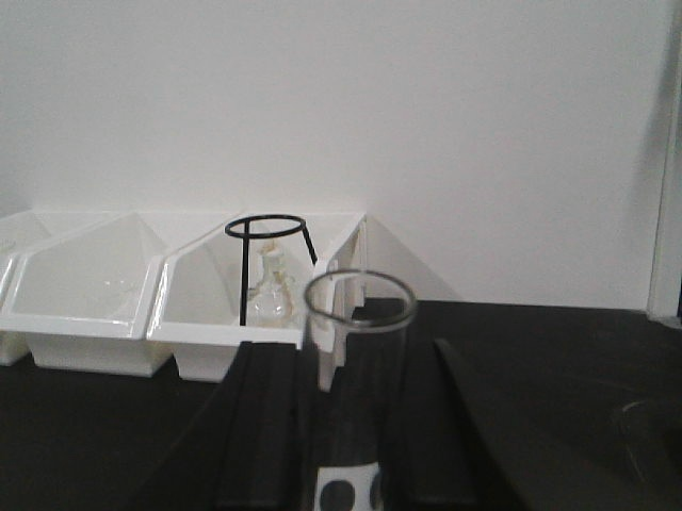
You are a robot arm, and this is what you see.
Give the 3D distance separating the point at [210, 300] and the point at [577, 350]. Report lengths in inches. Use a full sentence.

The point at [210, 300] and the point at [577, 350] sit about 14.3in from each other.

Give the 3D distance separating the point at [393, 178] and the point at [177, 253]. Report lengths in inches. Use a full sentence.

The point at [393, 178] and the point at [177, 253] sit about 10.0in from each other.

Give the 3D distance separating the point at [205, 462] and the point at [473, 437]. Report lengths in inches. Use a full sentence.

The point at [205, 462] and the point at [473, 437] sit about 1.5in from each other.

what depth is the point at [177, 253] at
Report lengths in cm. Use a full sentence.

Along the camera's viewing axis, the point at [177, 253] is 49.7cm out.

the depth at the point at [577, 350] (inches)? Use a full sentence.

Seen from the camera, the point at [577, 350] lies at a depth of 19.9in.

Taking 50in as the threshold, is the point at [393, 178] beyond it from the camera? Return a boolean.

False

